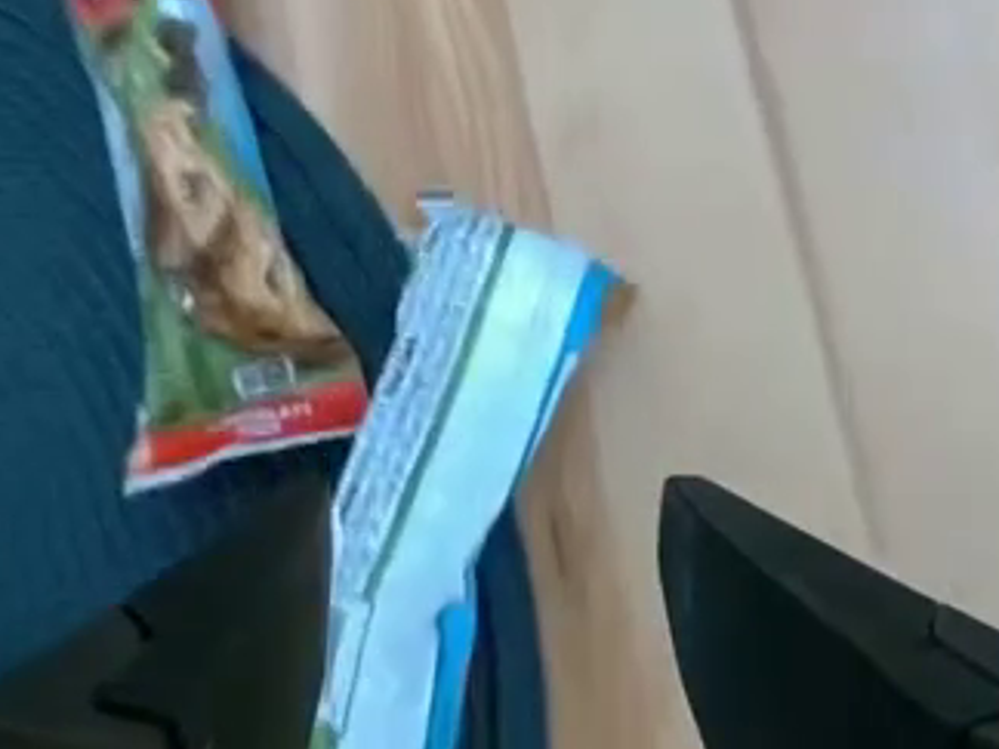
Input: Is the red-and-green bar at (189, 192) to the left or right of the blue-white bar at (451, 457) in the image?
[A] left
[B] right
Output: [A]
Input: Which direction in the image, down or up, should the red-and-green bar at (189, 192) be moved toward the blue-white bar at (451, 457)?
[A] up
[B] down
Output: [B]
